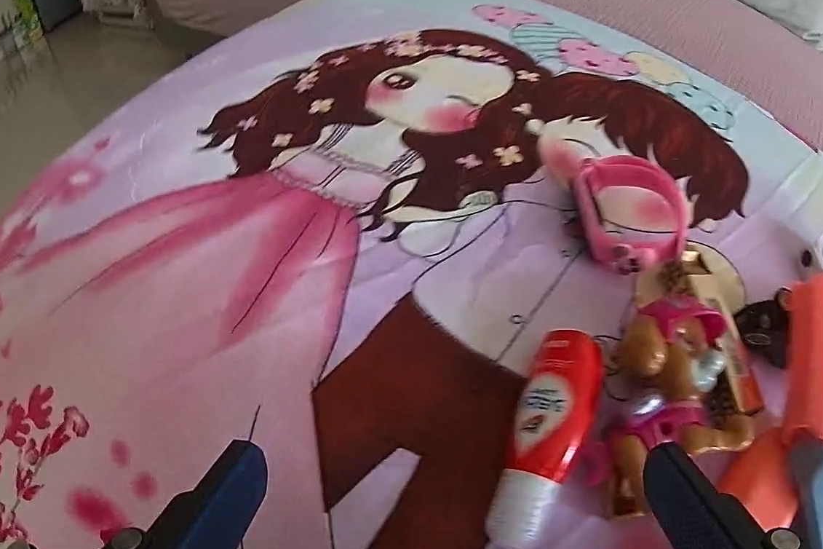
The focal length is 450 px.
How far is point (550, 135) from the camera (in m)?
0.22
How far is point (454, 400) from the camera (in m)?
0.15
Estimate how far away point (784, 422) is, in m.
0.12
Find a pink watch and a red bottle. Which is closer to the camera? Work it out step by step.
Pink watch: at (629, 210), depth ≈ 20.4 cm
Red bottle: at (553, 425), depth ≈ 13.2 cm
Comparison: 13.2 < 20.4
Closer to the camera: red bottle
